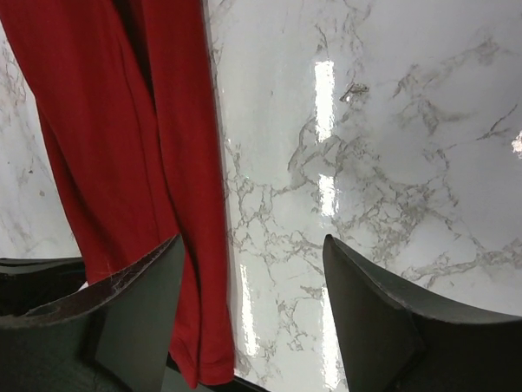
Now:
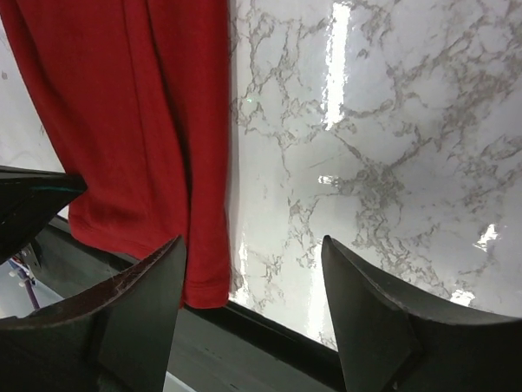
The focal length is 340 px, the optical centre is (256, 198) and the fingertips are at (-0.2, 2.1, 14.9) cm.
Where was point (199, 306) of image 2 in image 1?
[210, 383]
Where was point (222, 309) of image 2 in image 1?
[231, 383]
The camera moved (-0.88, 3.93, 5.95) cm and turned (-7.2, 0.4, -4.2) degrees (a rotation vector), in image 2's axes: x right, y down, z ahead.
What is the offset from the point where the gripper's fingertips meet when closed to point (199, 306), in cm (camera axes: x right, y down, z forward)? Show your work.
Match in image 1: (210, 383)
Lens distortion: small, but there's too little parallax to triangulate reliably
Depth ≈ 22.6 cm
Right of the camera = (x - centre x) * depth / focal length = (199 - 256) * 22.6 / 340 = -3.8 cm
Down from the camera = (y - centre y) * depth / focal length = (306 - 198) * 22.6 / 340 = 7.2 cm
From the fingertips = (right, down, depth) - fingertips = (-3.8, 7.2, 22.6) - (-0.2, 2.1, 14.9) = (-3.6, 5.1, 7.7) cm
Between the fingers? no
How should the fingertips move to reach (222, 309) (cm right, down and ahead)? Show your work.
Match in image 1: (231, 383)
Lens distortion: small, but there's too little parallax to triangulate reliably
Depth ≈ 25.9 cm
Right of the camera = (x - centre x) * depth / focal length = (222 - 256) * 25.9 / 340 = -2.6 cm
Down from the camera = (y - centre y) * depth / focal length = (309 - 198) * 25.9 / 340 = 8.5 cm
From the fingertips = (right, down, depth) - fingertips = (-2.6, 8.5, 25.9) - (-0.2, 2.1, 14.9) = (-2.4, 6.4, 11.0) cm
Between the fingers? no
